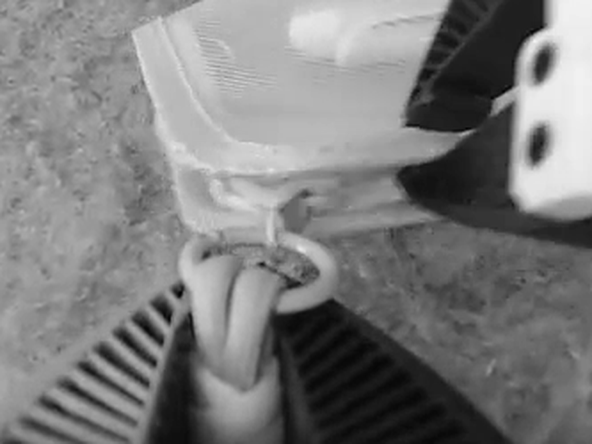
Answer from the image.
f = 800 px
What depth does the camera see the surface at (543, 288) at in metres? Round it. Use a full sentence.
The distance between the lens and the surface at (543, 288) is 0.20 m.
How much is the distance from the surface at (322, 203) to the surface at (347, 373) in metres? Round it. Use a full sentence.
A straight line from the surface at (322, 203) to the surface at (347, 373) would be 0.07 m long.
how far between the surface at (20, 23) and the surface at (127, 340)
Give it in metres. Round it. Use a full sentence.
The direct distance between the surface at (20, 23) and the surface at (127, 340) works out to 0.22 m.
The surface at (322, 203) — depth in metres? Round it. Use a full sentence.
Along the camera's viewing axis, the surface at (322, 203) is 0.17 m out.
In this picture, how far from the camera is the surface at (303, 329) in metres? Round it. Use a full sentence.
Looking through the camera, the surface at (303, 329) is about 0.11 m away.
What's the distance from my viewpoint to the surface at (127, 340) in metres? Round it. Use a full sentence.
From the lens, the surface at (127, 340) is about 0.11 m away.
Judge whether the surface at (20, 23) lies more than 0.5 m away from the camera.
no
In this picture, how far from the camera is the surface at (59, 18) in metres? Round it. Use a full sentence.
From where the picture was taken, the surface at (59, 18) is about 0.29 m away.
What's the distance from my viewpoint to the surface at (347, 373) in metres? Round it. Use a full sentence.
The distance from the camera to the surface at (347, 373) is 0.10 m.
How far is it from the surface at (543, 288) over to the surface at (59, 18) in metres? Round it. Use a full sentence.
The distance from the surface at (543, 288) to the surface at (59, 18) is 0.20 m.
